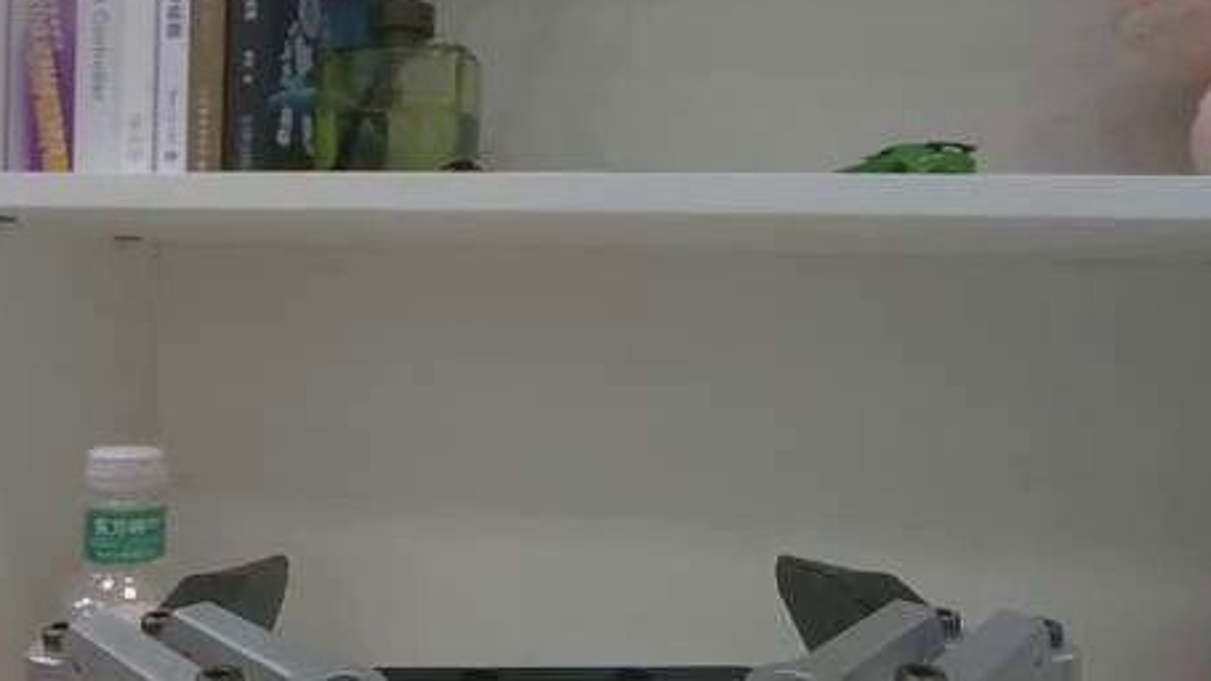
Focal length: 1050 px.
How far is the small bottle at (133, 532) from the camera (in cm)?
51.8
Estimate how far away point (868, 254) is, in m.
0.652
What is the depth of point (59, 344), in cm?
65.0
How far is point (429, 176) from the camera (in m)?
0.483
